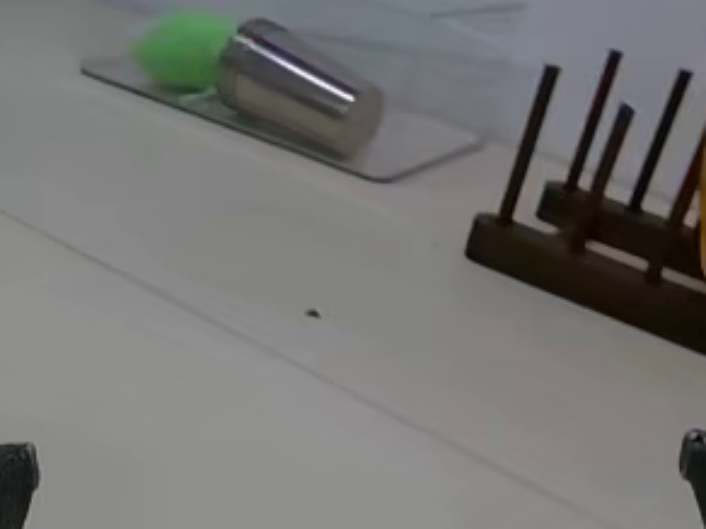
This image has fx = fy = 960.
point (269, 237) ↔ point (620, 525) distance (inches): 8.4
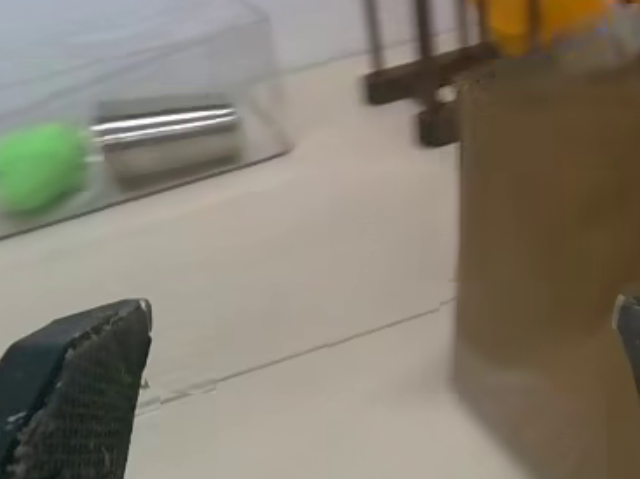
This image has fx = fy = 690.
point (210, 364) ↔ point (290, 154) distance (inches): 8.1
